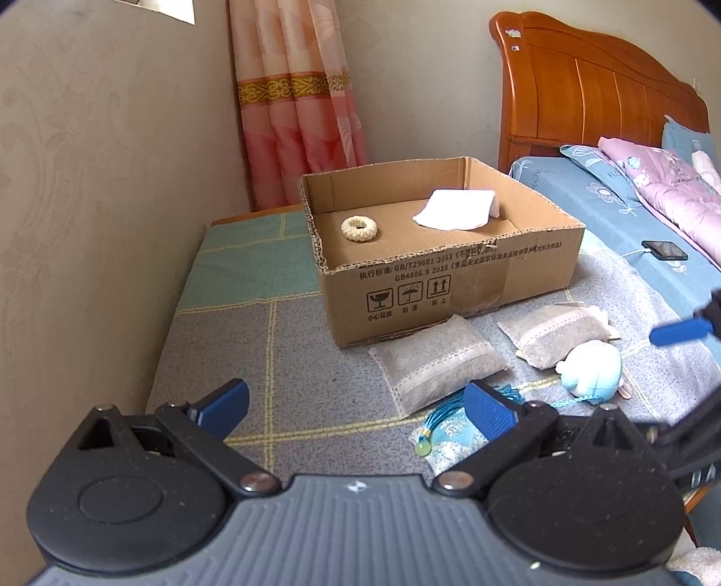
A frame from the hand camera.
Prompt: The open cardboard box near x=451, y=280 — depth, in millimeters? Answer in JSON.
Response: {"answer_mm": 263}

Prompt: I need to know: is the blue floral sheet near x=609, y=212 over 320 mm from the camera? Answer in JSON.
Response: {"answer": true}

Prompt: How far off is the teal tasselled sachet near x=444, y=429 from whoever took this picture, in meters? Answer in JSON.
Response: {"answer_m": 0.191}

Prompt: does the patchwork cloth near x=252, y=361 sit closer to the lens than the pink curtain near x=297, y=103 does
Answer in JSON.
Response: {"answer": true}

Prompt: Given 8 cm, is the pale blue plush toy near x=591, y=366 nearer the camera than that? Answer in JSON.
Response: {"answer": false}

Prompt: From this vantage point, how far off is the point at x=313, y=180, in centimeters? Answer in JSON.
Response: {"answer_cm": 43.3}

